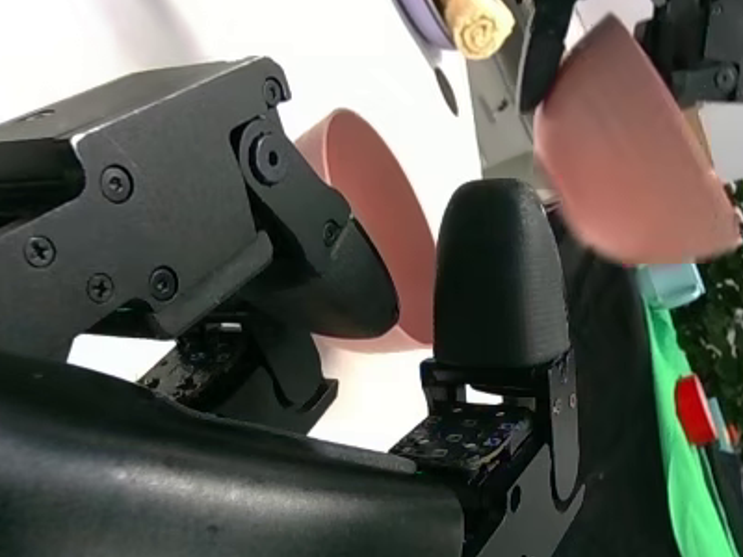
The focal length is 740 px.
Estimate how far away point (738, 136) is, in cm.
239.0
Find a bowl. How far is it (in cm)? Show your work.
Location: (645, 201)
Opposite edges: (565, 58), (678, 262)
Size in the image = √((678 − 565)² + (262 − 58)²) = 233 px
Real size ≈ 10.6 cm
Depth = focal length × real size ÷ size in the image = 740 × 10.6 ÷ 233 = 33.7 cm
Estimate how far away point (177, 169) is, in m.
0.08
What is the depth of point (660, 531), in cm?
92.2
